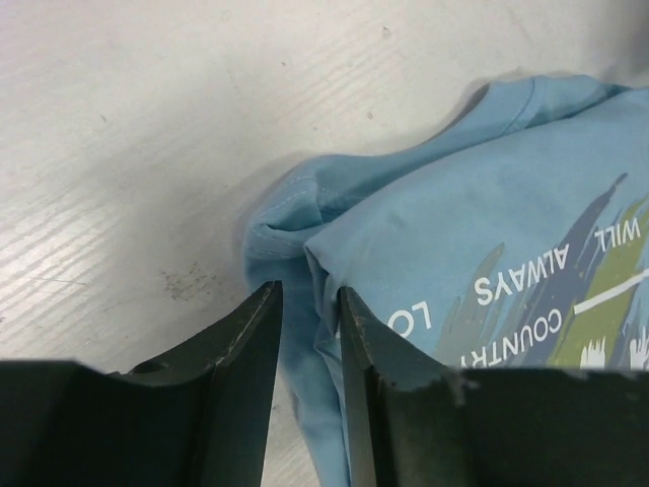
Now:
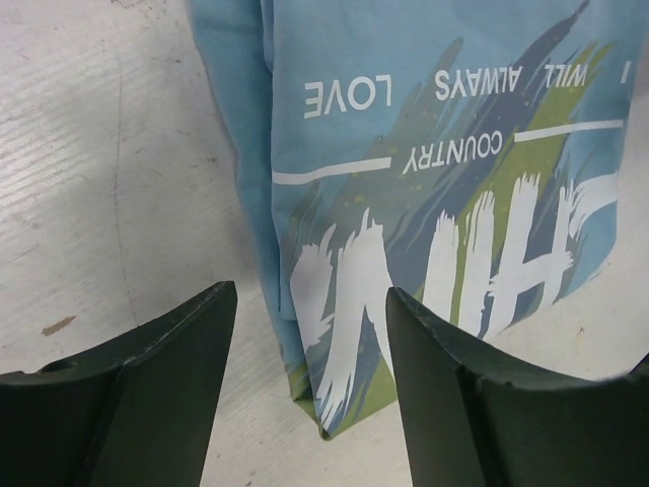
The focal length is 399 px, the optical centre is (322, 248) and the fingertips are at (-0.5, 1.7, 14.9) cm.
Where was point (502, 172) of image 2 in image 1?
[567, 347]
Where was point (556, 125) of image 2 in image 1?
[622, 281]
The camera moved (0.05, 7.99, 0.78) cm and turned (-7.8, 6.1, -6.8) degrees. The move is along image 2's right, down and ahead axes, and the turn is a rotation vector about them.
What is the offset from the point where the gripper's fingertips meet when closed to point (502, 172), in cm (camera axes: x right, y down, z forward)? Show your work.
Match in image 1: (567, 347)
Lens distortion: small
Without the rotation = (567, 347) rotated by (7.8, -6.1, 6.8) degrees = (497, 311)
Disparity in y = 311 − 172 = 139 px
Pixels from centre = 311 − 248 = 63 px
Depth = (focal length × move down − pixels from centre × move ahead) ÷ disparity = (399 × 7.99 − 63 × 0.78) ÷ 139 = (3188.01 − 49.14) ÷ 139 = 3138.87 ÷ 139 = 22.6 cm
Right of the camera = (x − centre x) × depth ÷ focal length = (502 − 322) × 22.6 ÷ 399 = 10.2 cm
Down from the camera = (y − centre y) × depth ÷ focal length = (172 − 248) × 22.6 ÷ 399 = -4.3 cm
From the fingertips = (right, down, depth) − fingertips = (10.2, -4.3, 22.6) − (-0.5, 1.7, 14.9) = (10.7, -6.0, 7.7) cm
Between the fingers? no
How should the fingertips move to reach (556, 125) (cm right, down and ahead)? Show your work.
Match in image 1: (622, 281)
Lens distortion: small
Without the rotation = (622, 281) rotated by (7.8, -6.1, 6.8) degrees = (556, 257)
Disparity in y = 257 − 125 = 132 px
Pixels from centre = 257 − 248 = 9 px
Depth = (focal length × move down − pixels from centre × move ahead) ÷ disparity = (399 × 7.99 − 9 × 0.78) ÷ 132 = (3188.01 − 7.02) ÷ 132 = 3180.99 ÷ 132 = 24.1 cm
Right of the camera ≈ 14.3 cm
Down from the camera ≈ -7.6 cm
From the fingertips = (right, down, depth) − fingertips = (14.3, -7.6, 24.1) − (-0.5, 1.7, 14.9) = (14.8, -9.3, 9.2) cm
Between the fingers? no
